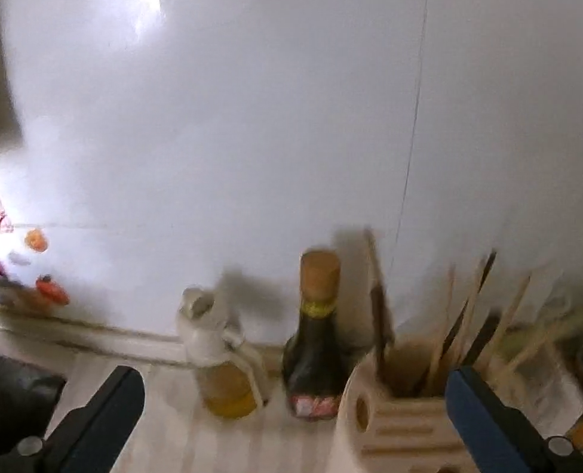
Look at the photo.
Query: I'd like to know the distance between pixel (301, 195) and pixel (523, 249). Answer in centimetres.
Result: 22.2 cm.
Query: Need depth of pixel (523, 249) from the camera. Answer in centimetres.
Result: 30.5 cm.
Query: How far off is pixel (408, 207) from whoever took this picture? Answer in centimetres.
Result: 29.6 cm.
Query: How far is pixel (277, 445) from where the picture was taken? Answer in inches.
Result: 14.9 in.
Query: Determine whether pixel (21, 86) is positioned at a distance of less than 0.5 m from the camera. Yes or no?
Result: Yes.
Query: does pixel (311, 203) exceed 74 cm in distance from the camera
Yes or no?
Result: No.
